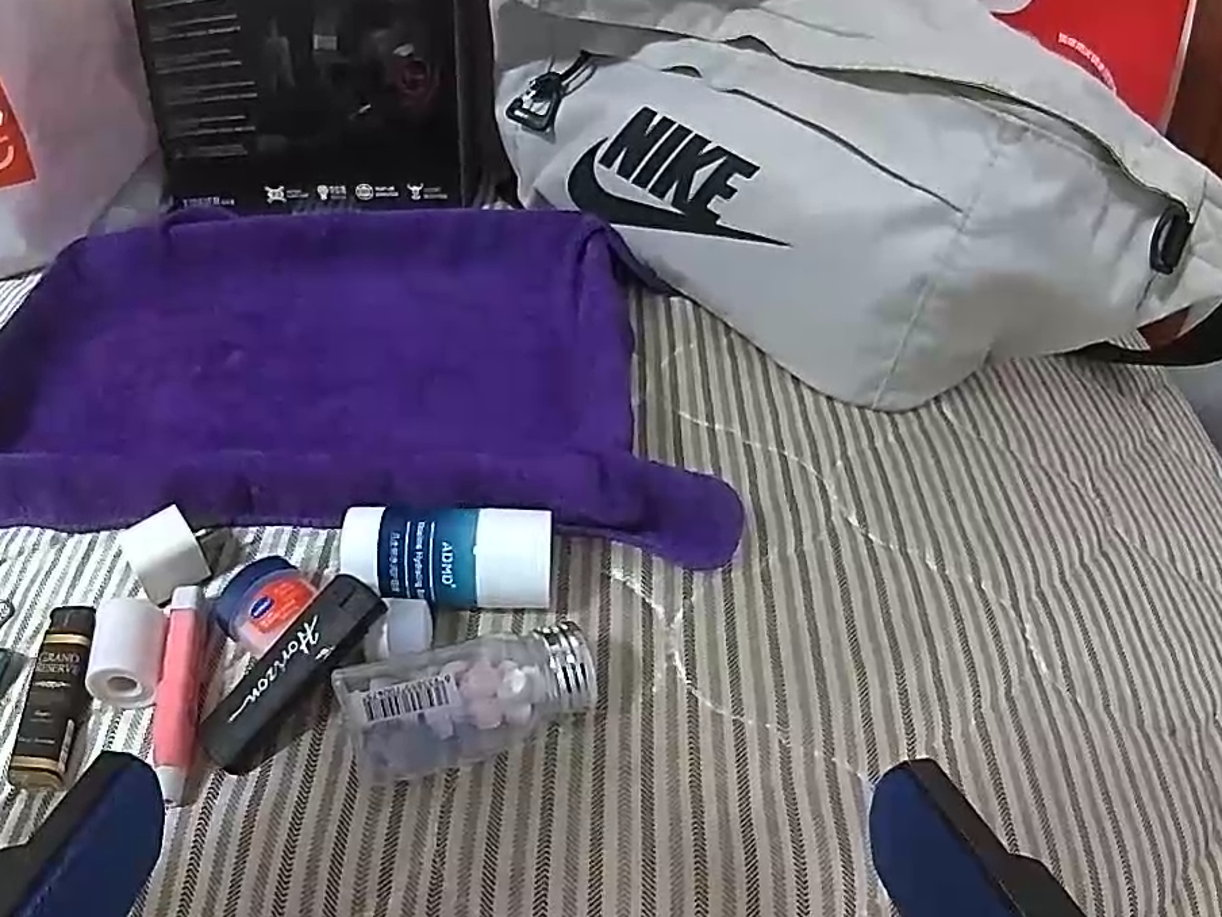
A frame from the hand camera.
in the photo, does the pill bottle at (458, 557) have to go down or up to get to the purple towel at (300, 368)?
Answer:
up
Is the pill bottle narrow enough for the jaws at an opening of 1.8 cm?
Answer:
no
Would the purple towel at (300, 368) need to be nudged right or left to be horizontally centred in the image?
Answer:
right
